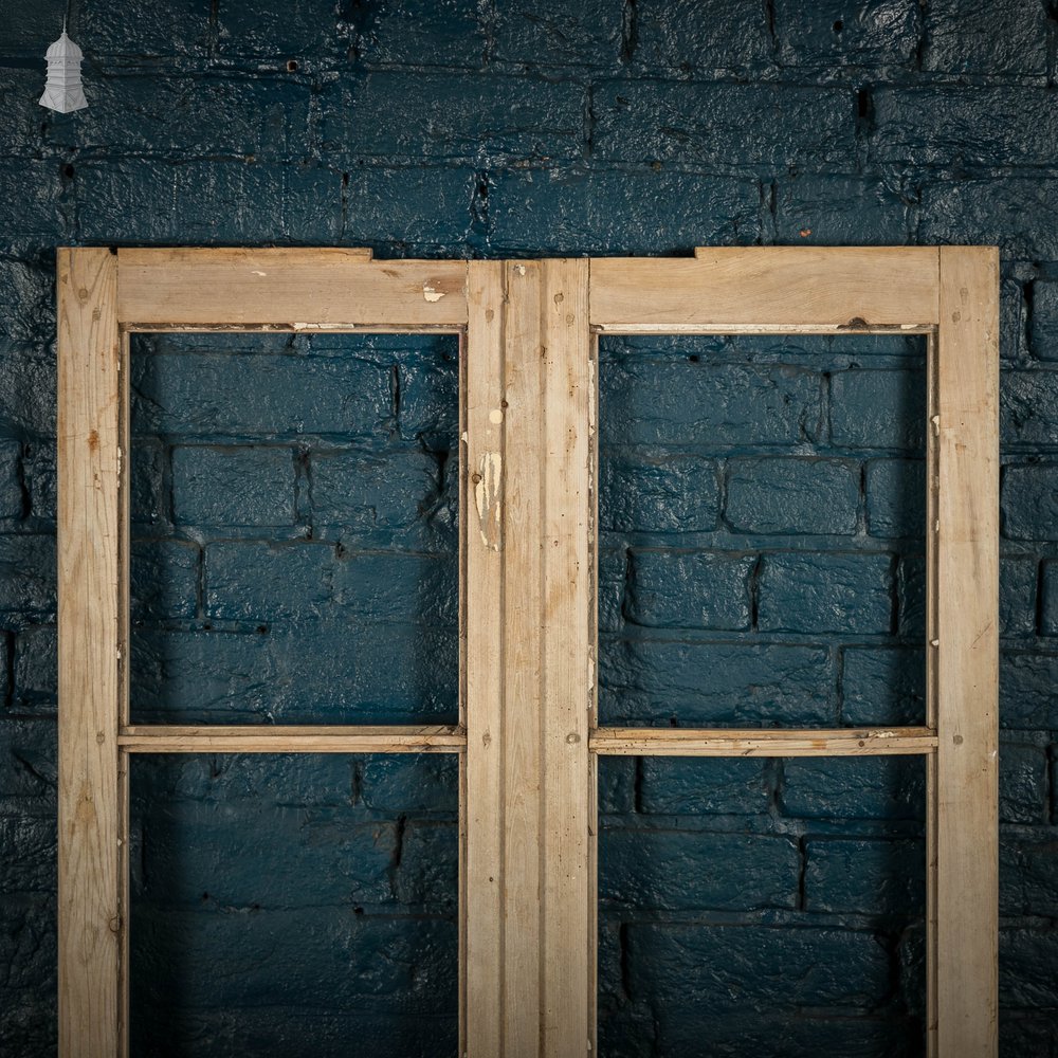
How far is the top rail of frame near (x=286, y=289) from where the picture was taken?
Its depth is about 1097 mm.
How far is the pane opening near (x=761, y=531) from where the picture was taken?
Its depth is about 1145 mm.
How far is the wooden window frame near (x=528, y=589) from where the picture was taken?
Its depth is about 1090 mm.
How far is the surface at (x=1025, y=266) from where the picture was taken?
Its depth is about 1143 mm.
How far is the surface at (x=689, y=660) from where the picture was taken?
Its depth is about 1147 mm.
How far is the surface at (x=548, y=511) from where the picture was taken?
Its depth is about 1090 mm.
